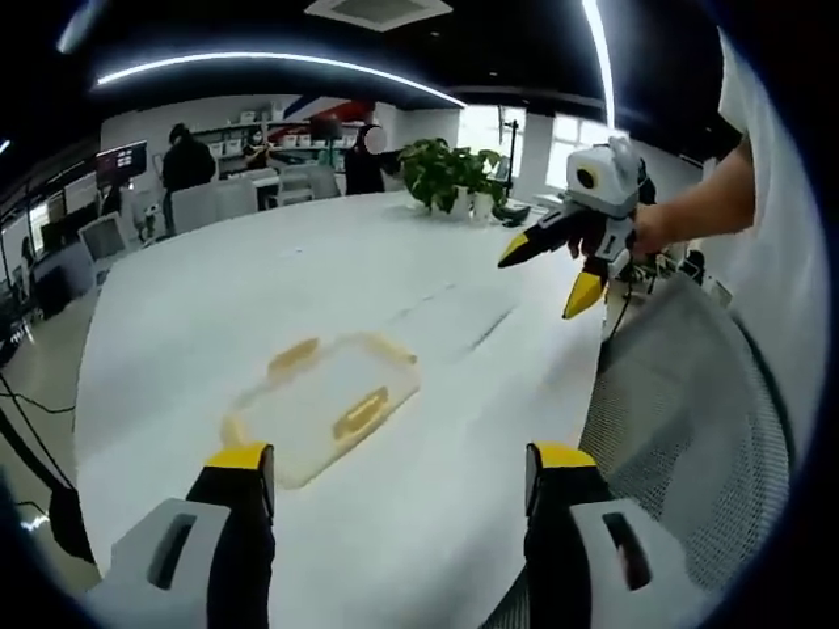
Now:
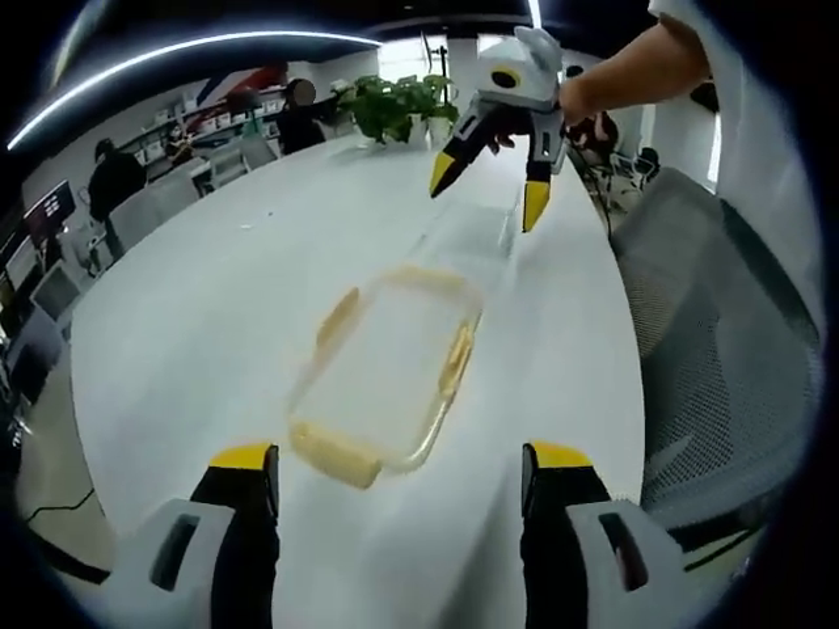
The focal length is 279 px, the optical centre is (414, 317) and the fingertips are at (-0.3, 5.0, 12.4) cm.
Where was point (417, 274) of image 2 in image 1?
[375, 342]
